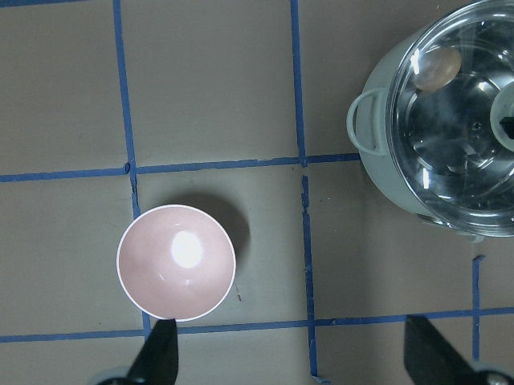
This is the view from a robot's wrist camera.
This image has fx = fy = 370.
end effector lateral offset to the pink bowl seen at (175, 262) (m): left by 0.134
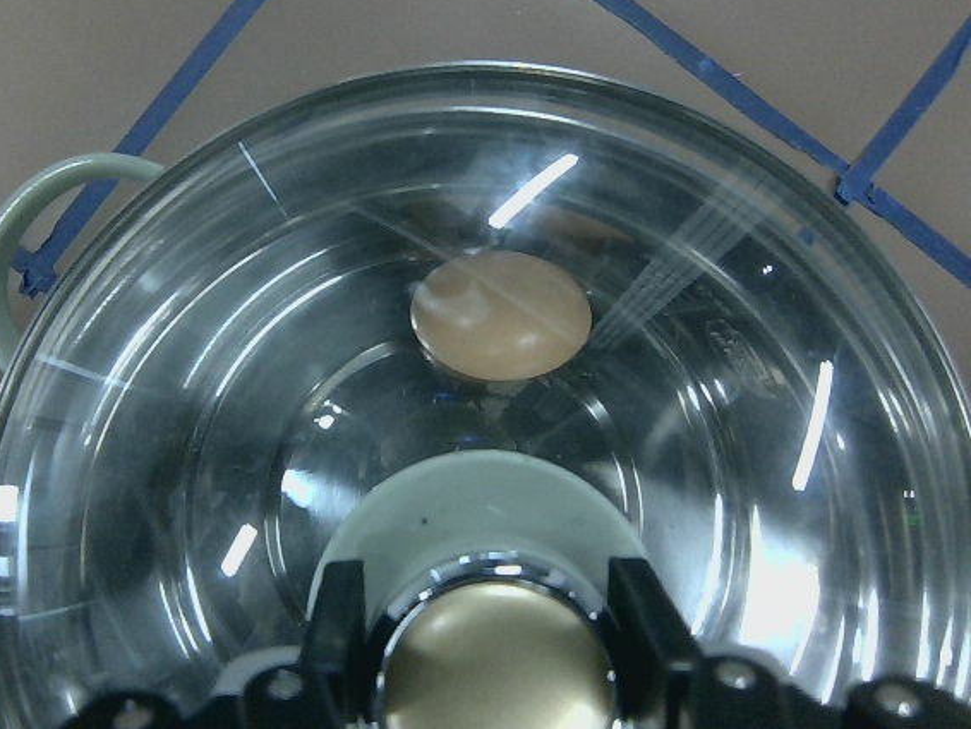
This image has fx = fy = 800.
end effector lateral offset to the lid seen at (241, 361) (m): left by 0.071
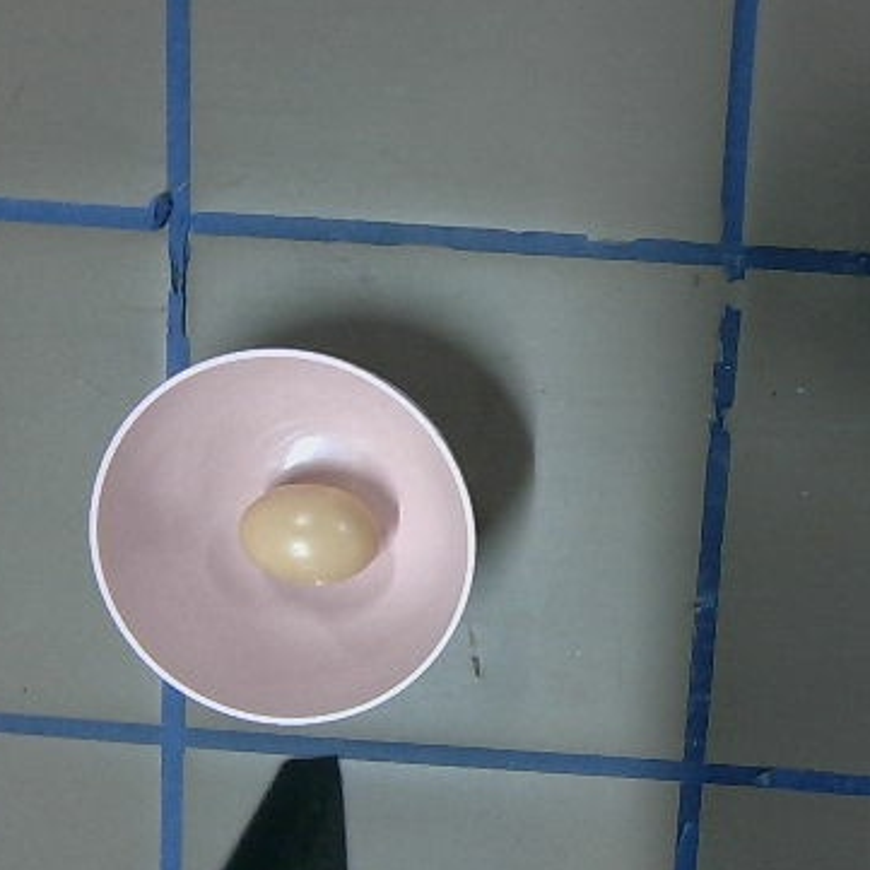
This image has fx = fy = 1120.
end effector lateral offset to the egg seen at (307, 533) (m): left by 0.131
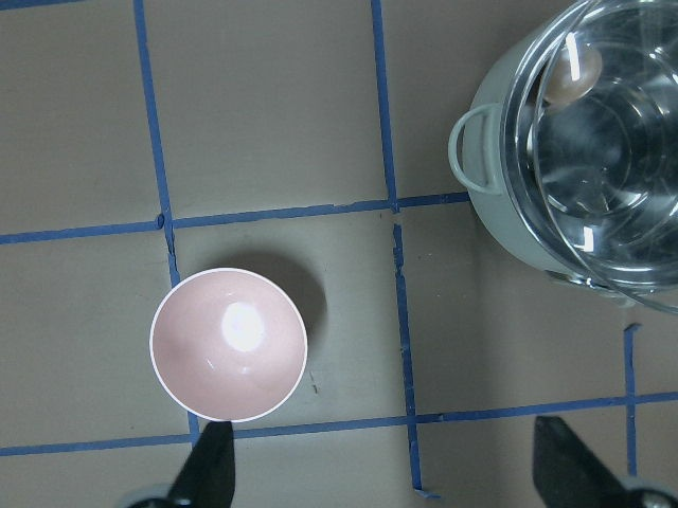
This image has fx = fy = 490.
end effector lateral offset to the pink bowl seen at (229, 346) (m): left by 0.136
